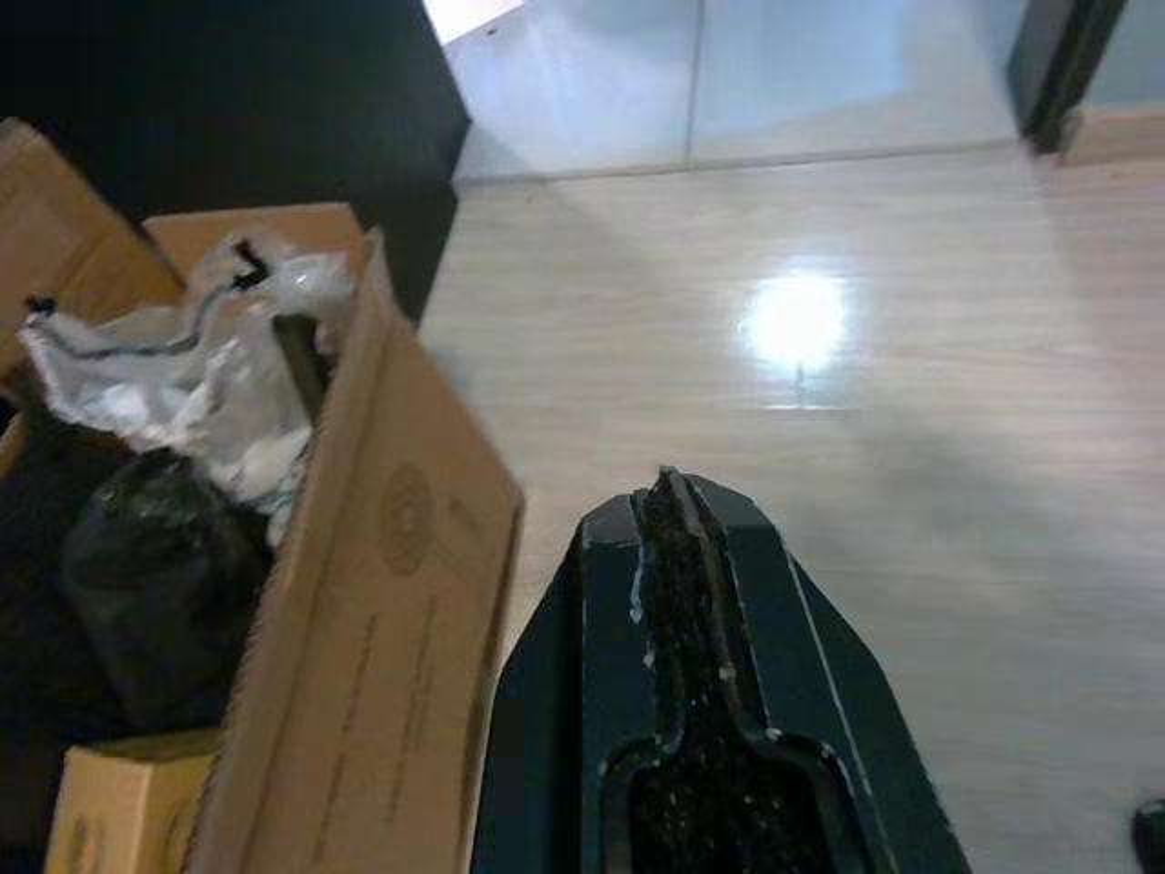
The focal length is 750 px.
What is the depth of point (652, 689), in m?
0.064
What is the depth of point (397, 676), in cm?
51.5
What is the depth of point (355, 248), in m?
0.491
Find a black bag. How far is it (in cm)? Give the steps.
Pixel: (153, 581)
Edges: (120, 701), (194, 470)
Size in pixels = sqrt((194 - 120)^2 + (701 - 470)^2) = 243 px
True size ≈ 13.9 cm
Distance from the camera = focal length * true size / size in pixels = 750 * 13.9 / 243 = 42.9 cm
